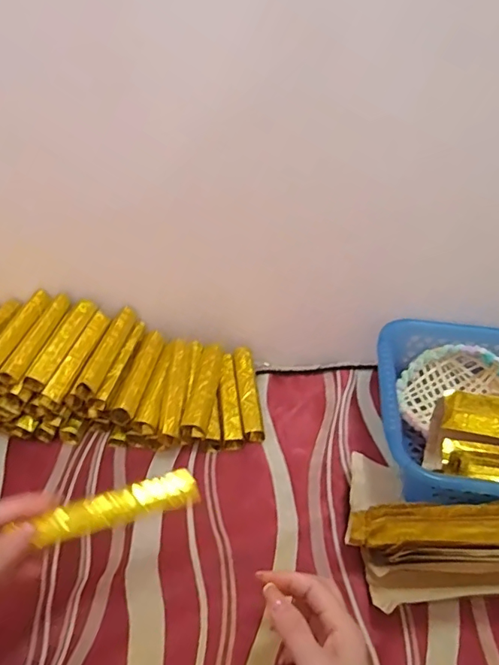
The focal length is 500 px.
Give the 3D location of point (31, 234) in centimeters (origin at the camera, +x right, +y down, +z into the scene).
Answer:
(-28.9, -12.9, 67.0)

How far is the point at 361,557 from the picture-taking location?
1.412 ft

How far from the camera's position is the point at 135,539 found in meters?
0.449

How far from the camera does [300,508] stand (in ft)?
1.560

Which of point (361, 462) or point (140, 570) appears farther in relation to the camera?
point (361, 462)

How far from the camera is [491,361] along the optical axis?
1.820 feet

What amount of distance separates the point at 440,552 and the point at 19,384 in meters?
0.435

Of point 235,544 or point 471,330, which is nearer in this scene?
point 235,544

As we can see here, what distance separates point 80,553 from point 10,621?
0.233 ft

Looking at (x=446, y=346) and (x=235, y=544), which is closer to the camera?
(x=235, y=544)

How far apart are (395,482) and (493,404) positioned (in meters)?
0.120

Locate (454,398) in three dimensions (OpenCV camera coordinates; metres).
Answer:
(0.194, 0.063, 0.464)

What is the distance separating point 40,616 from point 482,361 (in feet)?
1.665

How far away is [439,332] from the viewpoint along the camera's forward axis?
0.578 meters

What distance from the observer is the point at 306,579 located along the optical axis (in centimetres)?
35.4

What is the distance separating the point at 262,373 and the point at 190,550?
0.246 meters

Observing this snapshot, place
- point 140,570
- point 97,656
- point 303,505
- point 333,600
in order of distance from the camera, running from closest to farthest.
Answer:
point 333,600 → point 97,656 → point 140,570 → point 303,505

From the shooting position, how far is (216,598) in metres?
0.410

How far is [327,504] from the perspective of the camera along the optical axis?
47.8 centimetres

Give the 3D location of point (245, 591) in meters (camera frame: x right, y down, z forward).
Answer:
(-0.003, 0.220, 0.412)

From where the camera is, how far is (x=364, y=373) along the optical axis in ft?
2.059

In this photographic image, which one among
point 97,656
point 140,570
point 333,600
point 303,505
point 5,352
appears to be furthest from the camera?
point 5,352

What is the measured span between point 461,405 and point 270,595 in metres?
0.254
